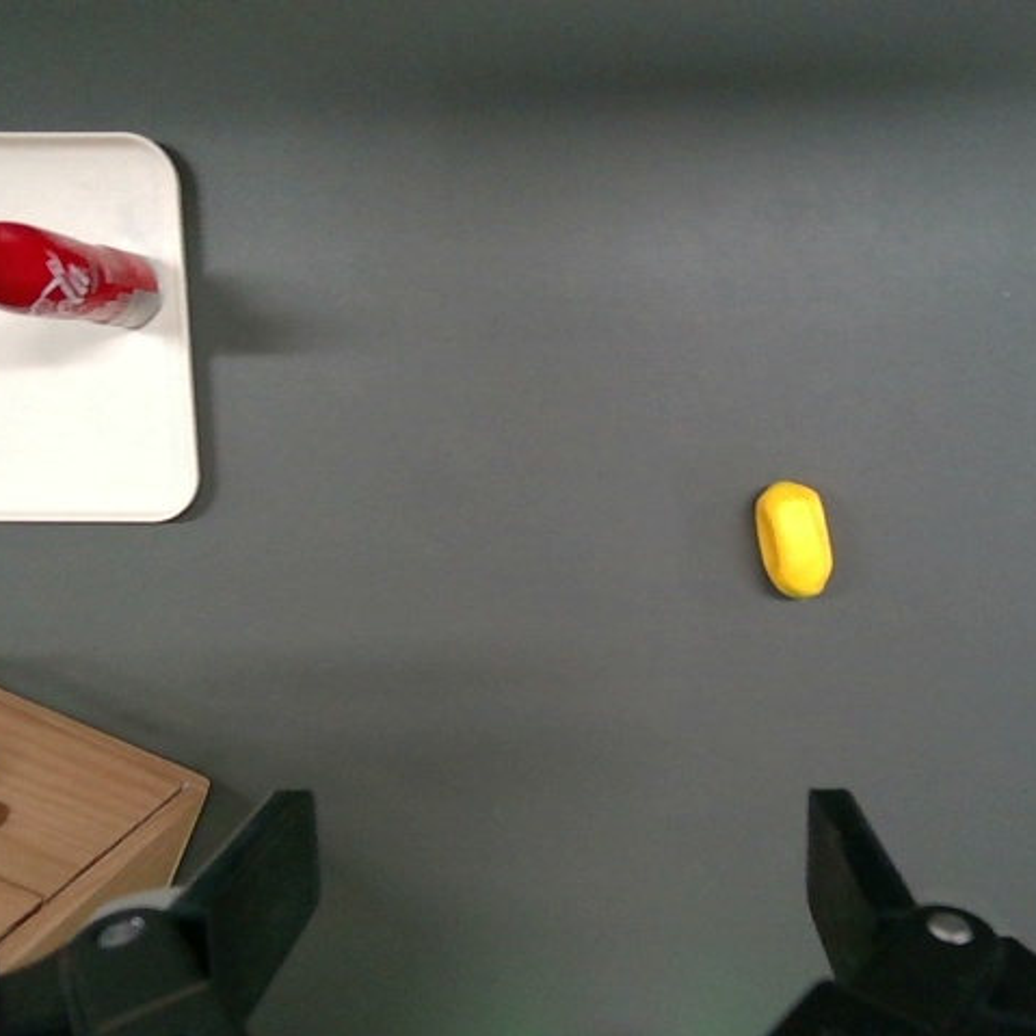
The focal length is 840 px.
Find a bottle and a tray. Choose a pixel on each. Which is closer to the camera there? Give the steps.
Bottle: at (37, 275), depth ≈ 46.4 cm
Tray: at (33, 431), depth ≈ 59.6 cm
Comparison: 46.4 < 59.6
Closer: bottle
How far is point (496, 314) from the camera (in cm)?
58.3
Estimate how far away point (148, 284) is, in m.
0.566
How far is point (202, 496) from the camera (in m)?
0.604
